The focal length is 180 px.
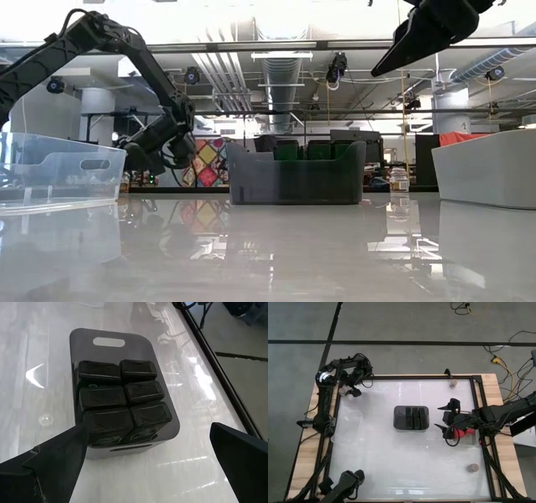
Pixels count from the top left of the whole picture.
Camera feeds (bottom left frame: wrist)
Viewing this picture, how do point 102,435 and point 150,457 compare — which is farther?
point 150,457

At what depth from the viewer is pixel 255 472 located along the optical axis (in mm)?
72

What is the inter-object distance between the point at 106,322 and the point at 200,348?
0.271 metres

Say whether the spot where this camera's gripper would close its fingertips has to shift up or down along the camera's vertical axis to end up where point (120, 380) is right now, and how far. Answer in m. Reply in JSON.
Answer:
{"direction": "up", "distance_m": 0.049}

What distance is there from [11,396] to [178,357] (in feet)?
1.215

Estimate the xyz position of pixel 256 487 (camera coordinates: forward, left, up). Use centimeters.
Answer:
(7.2, -5.0, -3.5)

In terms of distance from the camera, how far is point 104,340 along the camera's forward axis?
0.311 meters

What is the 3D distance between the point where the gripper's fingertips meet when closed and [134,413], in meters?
0.126

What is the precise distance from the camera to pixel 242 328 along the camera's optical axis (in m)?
2.555

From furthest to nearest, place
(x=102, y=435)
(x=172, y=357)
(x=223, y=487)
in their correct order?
1. (x=172, y=357)
2. (x=223, y=487)
3. (x=102, y=435)

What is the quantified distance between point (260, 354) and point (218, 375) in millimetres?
2390

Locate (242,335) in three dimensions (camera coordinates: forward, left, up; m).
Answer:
(2.435, -1.483, 0.911)

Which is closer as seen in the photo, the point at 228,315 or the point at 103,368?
the point at 103,368

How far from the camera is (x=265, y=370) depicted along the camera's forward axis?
2.141m

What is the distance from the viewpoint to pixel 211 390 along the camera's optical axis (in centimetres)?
44.1

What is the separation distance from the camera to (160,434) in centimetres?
23.4

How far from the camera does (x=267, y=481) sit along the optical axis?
67 millimetres

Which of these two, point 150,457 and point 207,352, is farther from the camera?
point 207,352

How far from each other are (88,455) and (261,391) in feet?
7.108

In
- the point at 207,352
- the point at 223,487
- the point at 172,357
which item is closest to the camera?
the point at 223,487

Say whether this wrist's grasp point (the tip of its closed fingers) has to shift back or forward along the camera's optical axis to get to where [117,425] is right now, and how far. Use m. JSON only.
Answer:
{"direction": "forward", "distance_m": 0.110}

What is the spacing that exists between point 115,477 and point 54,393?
171 mm

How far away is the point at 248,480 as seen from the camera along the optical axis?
0.076m

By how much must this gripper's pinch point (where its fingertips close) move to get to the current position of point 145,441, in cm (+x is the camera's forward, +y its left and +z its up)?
(12.8, -0.3, -3.2)

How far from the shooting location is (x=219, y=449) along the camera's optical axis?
0.318 feet

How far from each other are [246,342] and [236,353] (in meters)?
0.407

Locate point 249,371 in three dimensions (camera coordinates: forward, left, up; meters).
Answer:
(2.015, -1.308, 0.350)
